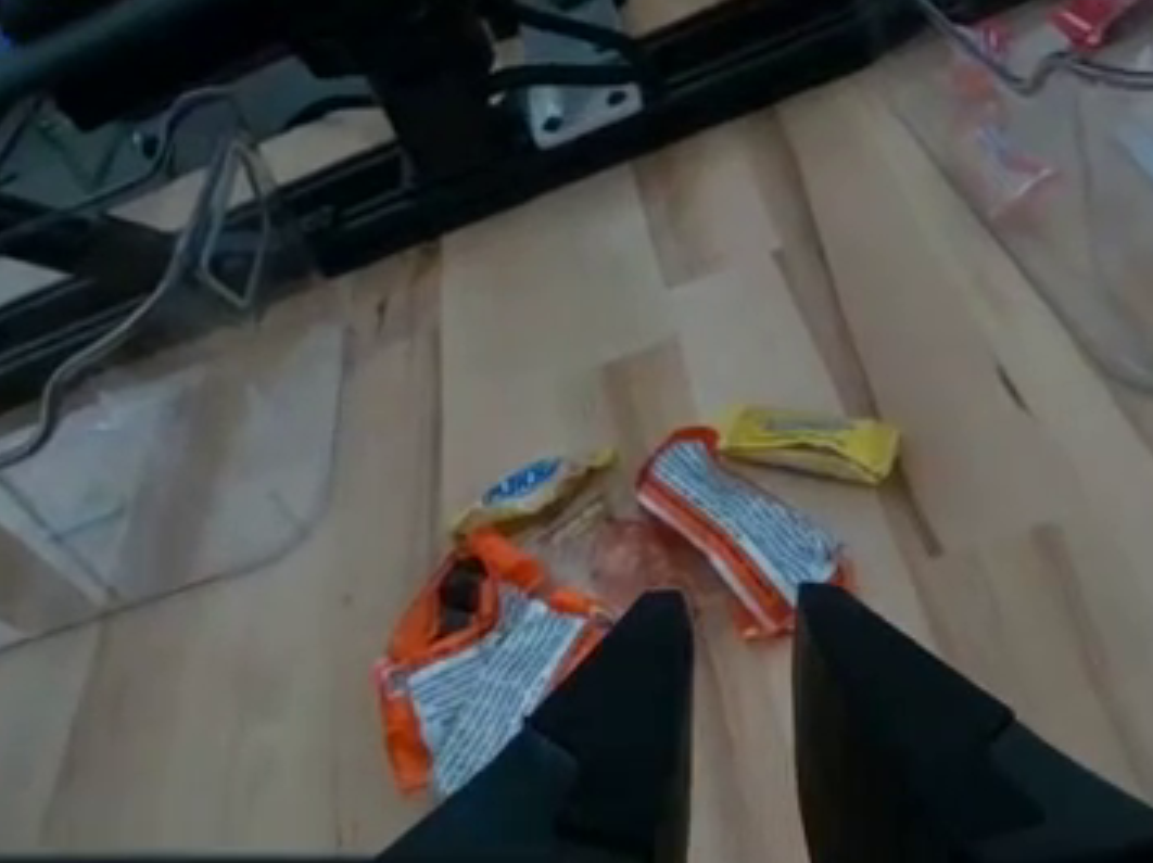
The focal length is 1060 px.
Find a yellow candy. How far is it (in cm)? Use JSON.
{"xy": [845, 447], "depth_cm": 30.1}
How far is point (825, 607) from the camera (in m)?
0.099
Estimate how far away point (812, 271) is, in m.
0.378
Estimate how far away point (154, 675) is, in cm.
35.6
